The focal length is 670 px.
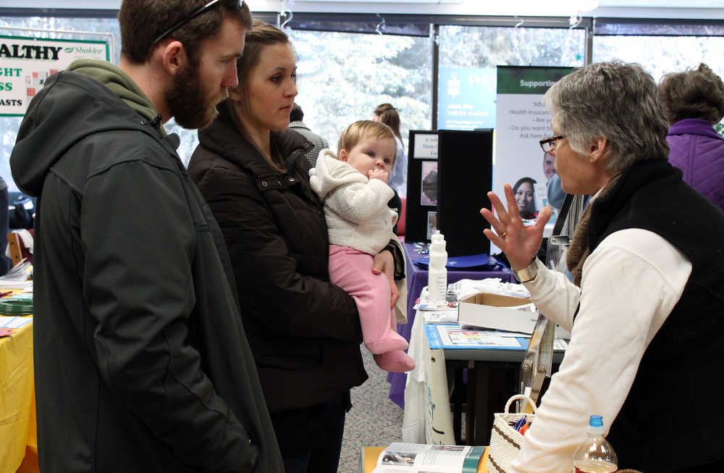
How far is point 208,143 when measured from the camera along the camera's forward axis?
151 cm

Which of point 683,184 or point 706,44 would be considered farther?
point 706,44

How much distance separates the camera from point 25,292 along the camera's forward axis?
297 cm

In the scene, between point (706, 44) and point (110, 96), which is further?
point (706, 44)

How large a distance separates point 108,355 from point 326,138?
23.4 ft

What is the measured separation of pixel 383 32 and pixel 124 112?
7210 mm

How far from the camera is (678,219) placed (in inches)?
46.9

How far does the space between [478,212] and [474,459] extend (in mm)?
2187

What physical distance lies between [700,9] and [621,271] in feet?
27.0

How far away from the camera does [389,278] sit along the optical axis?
5.85ft

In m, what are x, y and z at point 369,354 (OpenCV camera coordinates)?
(0.06, 0.89, 5.06)

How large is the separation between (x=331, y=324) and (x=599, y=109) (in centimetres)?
73

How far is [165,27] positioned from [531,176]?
6.20m

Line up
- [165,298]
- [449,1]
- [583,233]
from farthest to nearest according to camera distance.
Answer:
[449,1] → [583,233] → [165,298]

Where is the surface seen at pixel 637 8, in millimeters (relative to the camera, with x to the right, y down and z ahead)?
(3254, -2694, 7926)

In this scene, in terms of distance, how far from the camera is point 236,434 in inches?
40.0

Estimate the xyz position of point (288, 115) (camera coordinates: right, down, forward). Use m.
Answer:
(-0.18, -0.29, 1.61)

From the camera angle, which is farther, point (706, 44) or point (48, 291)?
point (706, 44)

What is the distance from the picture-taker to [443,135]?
3.63m

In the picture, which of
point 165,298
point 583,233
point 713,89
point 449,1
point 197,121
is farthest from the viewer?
point 449,1

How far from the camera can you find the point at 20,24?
24.6 feet

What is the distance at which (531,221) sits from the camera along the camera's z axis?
6203mm

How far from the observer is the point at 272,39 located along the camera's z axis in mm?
1559
